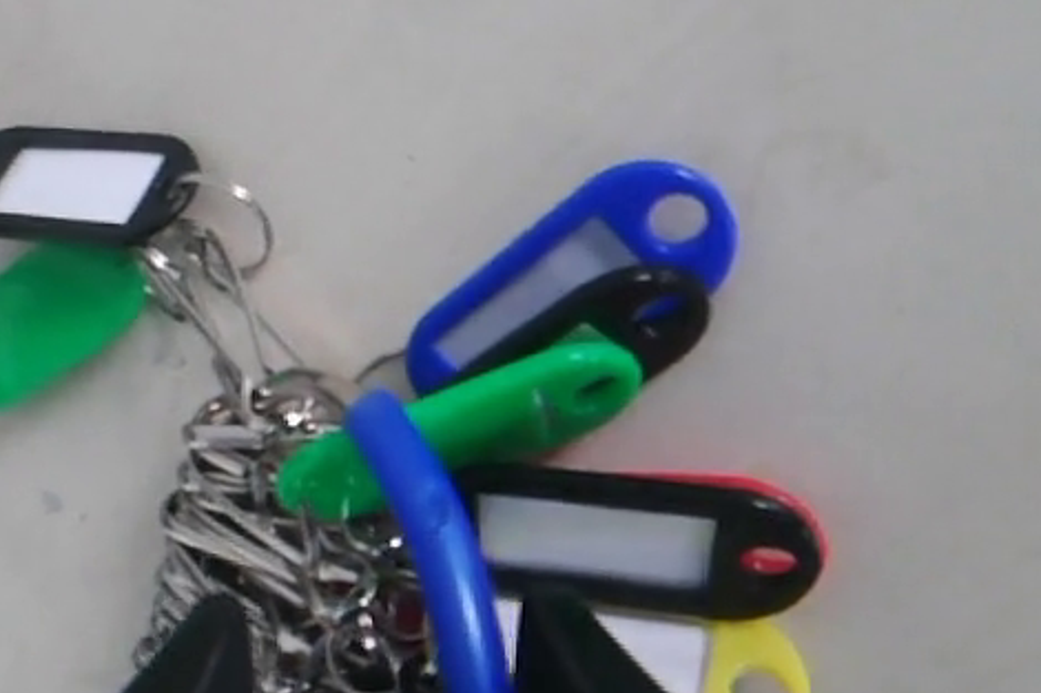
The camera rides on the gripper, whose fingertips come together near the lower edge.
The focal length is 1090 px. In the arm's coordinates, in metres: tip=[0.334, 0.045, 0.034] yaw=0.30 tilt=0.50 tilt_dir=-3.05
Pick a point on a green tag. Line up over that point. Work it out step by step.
Green tag: pixel (63, 302)
Where the gripper would land: (479, 570)
Error right in the image ≈ -0.079 m
Error up in the image ≈ 0.026 m
Image right, in the arm's axes = (cos(yaw), sin(yaw)) = (cos(0.30), sin(0.30)) = (0.955, 0.296)
Image up, in the arm's axes = (-sin(yaw), cos(yaw)) = (-0.296, 0.955)
Move = error right × image right + error up × image up = -0.079 × (0.955, 0.296) + 0.026 × (-0.296, 0.955) = (-0.083, 0.001) m
Target = tip + move = (0.334, 0.045) + (-0.083, 0.001) = (0.251, 0.046) m
Length of the move = √((-0.083)² + 0.001²) = 0.083 m
Lined up already (within 0.02 m)? 0.083 ≥ 0.02, so no
